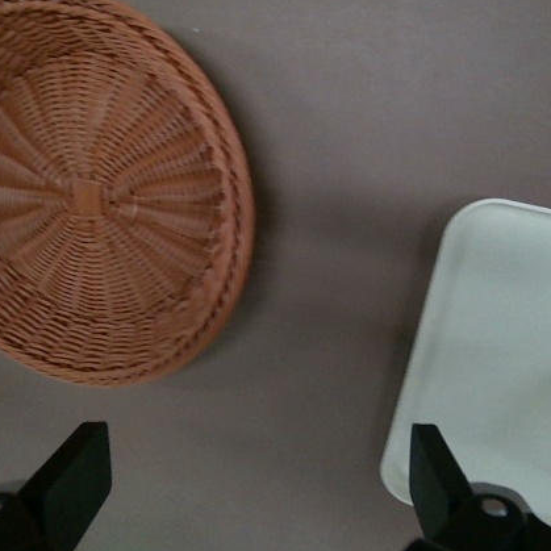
Q1. wrist view, how much up or down to line the jaws with the woven basket at pixel (x=75, y=174)?
A1. up 3.3 in

Q2. Robot, how far forward along the approach axis is the woven basket at pixel (x=75, y=174) from your fingertips?
A2. about 10.3 in

Q3. You're trying to reach the woven basket at pixel (x=75, y=174). Move left or right?
A3. left

